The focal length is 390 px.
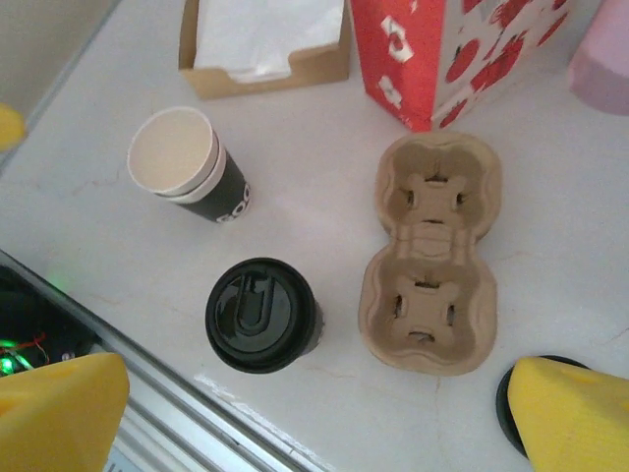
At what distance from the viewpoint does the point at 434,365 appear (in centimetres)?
29.7

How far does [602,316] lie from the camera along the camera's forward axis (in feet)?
1.110

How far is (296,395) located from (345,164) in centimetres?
25.4

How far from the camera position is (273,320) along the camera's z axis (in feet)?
0.928

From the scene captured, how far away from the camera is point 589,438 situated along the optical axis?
2.70 inches

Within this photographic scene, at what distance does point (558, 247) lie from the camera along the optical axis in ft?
1.194

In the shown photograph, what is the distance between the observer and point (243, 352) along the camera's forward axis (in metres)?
0.281

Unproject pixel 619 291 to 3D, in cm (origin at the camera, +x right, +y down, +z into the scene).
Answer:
(27.4, 4.9, 34.1)

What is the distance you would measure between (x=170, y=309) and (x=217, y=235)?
0.328 ft

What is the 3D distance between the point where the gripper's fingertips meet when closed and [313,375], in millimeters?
307

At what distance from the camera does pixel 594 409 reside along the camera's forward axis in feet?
0.220

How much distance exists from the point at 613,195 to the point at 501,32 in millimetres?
188

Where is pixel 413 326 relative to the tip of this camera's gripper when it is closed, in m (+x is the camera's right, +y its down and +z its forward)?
(0.090, 0.048, 0.254)

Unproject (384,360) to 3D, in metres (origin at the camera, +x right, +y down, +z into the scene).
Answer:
(0.058, 0.099, 0.309)

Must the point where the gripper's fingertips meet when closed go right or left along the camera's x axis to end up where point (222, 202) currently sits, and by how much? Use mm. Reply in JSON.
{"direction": "left", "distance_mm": 94}

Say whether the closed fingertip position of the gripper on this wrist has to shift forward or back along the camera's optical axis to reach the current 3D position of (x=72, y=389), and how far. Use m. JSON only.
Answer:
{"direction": "back", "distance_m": 0.020}

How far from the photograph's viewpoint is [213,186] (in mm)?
364

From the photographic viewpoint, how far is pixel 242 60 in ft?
1.632

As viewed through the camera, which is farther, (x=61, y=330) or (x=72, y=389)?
(x=61, y=330)

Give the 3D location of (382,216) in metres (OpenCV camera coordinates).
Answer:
(0.063, -0.017, 0.346)

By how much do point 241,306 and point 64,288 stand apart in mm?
329

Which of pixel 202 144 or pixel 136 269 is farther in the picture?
pixel 136 269

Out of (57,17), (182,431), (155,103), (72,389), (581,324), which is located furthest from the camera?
(57,17)

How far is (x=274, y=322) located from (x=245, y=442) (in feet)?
0.578

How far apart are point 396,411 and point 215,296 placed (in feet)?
0.654

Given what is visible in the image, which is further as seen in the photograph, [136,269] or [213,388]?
[136,269]

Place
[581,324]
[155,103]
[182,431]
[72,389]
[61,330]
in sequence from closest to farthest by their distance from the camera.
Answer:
1. [72,389]
2. [581,324]
3. [182,431]
4. [61,330]
5. [155,103]
